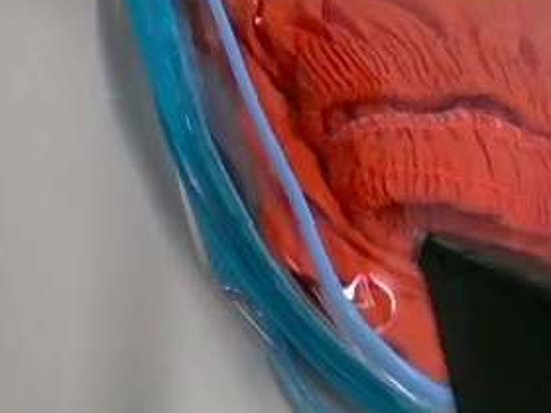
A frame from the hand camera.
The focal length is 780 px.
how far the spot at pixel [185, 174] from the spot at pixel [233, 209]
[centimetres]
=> About 1.9 centimetres.
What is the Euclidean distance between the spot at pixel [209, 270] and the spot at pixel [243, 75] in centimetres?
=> I'd say 5.7 centimetres.
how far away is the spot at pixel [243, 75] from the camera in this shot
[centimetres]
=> 19.5 centimetres, roughly.
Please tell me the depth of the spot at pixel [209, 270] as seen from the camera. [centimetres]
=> 22.0 centimetres.
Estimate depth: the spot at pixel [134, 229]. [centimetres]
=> 22.1 centimetres.
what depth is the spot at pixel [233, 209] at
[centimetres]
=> The spot at pixel [233, 209] sits about 19.0 centimetres away.
